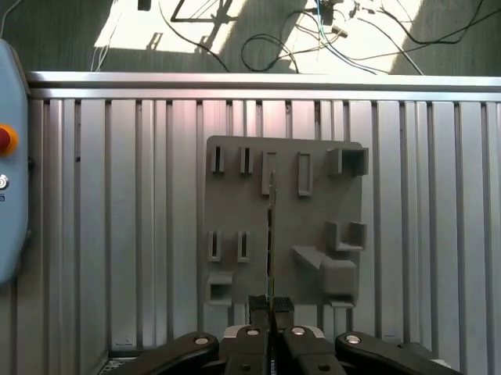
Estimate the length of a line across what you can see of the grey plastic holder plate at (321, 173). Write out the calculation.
True span: about 20.0 cm
Edge pixels: (204, 219), (364, 227)
Span in pixels = sqrt((364 - 204)^2 + (227 - 219)^2) = 160 px
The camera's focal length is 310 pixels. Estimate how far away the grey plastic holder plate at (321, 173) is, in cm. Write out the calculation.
Depth = focal length * true span / span in pixels = 310 * 20.0 / 160 = 38.8 cm
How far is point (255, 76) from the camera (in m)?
0.42
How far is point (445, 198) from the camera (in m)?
0.42
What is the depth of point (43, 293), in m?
0.39
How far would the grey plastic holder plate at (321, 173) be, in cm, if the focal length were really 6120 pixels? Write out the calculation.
Depth = focal length * true span / span in pixels = 6120 * 20.0 / 160 = 765.0 cm
